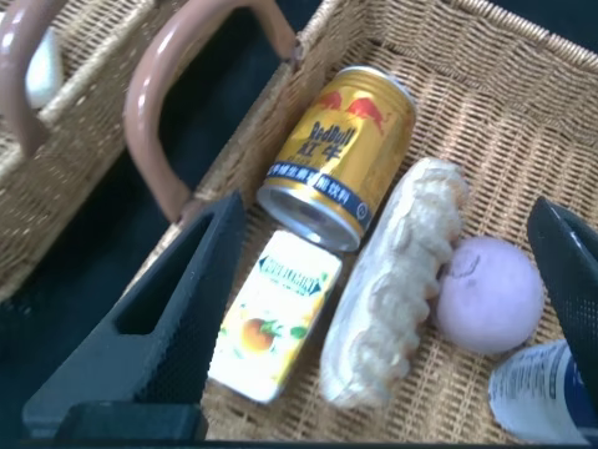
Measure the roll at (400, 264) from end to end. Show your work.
Real span ≈ 13.2 cm
Edge pixels: (346, 407), (440, 162)
Span in the image = sqrt((440 - 346)^2 + (407 - 162)^2) = 262 px
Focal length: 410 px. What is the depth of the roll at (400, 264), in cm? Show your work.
Depth = focal length * real span / span in the image = 410 * 13.2 / 262 = 20.7 cm
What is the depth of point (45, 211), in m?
0.229
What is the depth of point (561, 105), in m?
0.287
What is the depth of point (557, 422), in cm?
15.8
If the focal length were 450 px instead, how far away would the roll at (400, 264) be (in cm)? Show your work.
Depth = focal length * real span / span in the image = 450 * 13.2 / 262 = 22.7 cm
